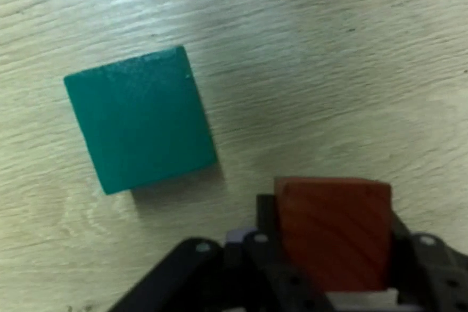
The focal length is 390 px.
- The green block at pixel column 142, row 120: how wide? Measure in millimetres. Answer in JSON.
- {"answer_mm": 49}
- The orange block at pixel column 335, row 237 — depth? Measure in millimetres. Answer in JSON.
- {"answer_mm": 138}
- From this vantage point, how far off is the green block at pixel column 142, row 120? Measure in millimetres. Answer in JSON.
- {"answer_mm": 157}
